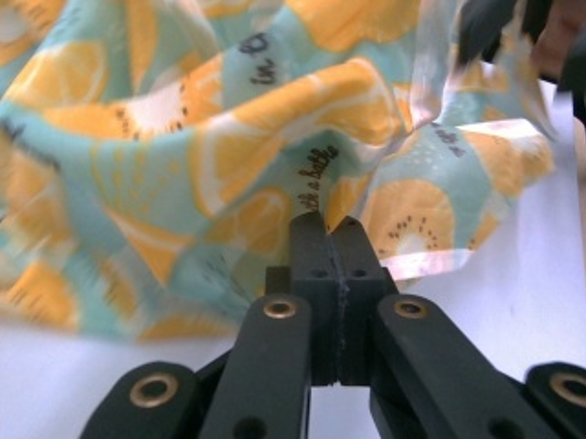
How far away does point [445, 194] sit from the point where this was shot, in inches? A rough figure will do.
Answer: Approx. 6 in.
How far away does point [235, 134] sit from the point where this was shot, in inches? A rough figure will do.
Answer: Approx. 3 in.
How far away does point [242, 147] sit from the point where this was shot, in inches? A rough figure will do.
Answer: Approx. 4 in.
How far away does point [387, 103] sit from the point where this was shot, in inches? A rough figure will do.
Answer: Approx. 4 in.
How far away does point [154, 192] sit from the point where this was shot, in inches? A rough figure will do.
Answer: Approx. 4 in.
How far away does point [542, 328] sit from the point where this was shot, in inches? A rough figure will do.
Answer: Approx. 7 in.
